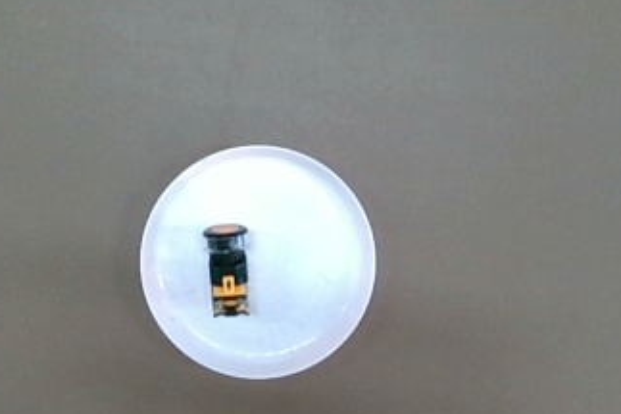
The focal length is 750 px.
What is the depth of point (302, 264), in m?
0.60
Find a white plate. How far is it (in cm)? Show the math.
Pixel: (312, 264)
Opposite edges: (141, 262), (375, 262)
Apparent span = 375 - 141 = 234 px
Physical span ≈ 18.7 cm
Distance = focal length × physical span / apparent span = 750 × 18.7 / 234 = 59.9 cm
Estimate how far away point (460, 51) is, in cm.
57.8
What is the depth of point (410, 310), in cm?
60.9
